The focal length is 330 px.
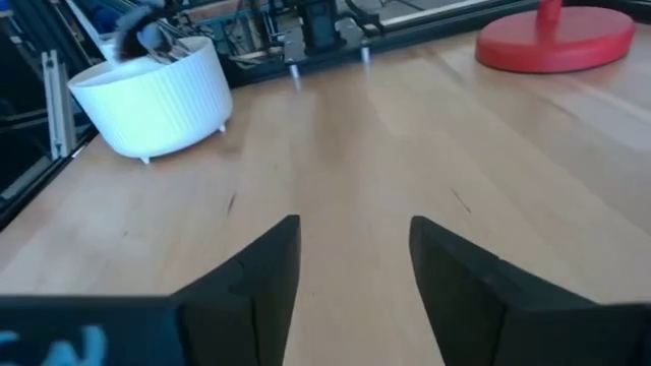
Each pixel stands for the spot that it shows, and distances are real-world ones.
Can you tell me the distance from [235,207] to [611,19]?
436mm

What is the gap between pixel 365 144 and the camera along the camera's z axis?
0.30m

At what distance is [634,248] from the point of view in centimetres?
16.1

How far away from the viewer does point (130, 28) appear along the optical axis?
27.5cm

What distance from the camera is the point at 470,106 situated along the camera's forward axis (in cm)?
31.8

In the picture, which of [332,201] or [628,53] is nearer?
[332,201]

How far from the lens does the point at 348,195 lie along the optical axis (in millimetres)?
243

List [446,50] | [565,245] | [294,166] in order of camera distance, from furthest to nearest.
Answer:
[446,50] → [294,166] → [565,245]

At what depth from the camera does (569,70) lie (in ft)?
1.10

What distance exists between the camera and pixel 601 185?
0.20 metres

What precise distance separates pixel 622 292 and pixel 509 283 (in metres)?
0.13

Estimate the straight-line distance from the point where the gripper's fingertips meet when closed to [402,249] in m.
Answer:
0.09

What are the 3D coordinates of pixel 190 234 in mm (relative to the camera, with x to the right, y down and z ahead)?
(-99, 37, 245)

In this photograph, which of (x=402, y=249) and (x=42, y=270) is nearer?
(x=402, y=249)

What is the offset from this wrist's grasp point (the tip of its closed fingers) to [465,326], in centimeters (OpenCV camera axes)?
(2.1, 1.3, -3.6)

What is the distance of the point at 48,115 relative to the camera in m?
0.42

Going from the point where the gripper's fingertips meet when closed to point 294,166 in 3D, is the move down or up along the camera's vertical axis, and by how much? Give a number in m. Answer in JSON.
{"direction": "up", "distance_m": 0.034}

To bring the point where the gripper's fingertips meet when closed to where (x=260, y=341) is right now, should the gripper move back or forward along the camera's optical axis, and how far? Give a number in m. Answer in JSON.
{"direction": "back", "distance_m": 0.044}

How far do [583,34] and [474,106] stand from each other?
0.489 feet

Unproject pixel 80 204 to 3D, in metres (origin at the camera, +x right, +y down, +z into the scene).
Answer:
(-0.234, 0.020, 0.315)

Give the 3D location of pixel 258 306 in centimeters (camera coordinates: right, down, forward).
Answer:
(-1.2, 2.3, 6.2)

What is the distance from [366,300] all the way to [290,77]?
0.41 metres

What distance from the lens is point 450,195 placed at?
22.0 centimetres

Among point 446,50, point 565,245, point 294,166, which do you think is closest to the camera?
point 565,245

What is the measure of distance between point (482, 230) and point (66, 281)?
27.7cm

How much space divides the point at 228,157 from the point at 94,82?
5.85 inches
